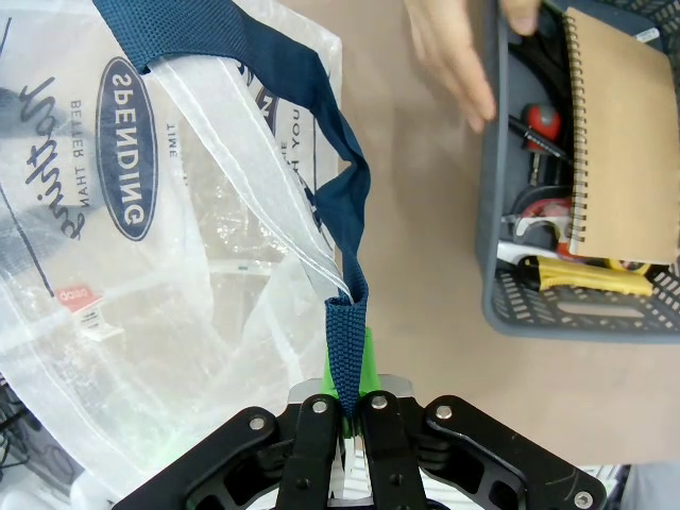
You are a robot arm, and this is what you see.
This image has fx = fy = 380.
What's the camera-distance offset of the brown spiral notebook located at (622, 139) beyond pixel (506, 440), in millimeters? 177 millimeters
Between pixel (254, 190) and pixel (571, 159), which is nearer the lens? Pixel (254, 190)
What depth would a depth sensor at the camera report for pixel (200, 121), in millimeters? 94 millimeters
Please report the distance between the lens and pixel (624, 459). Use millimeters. 367 millimeters
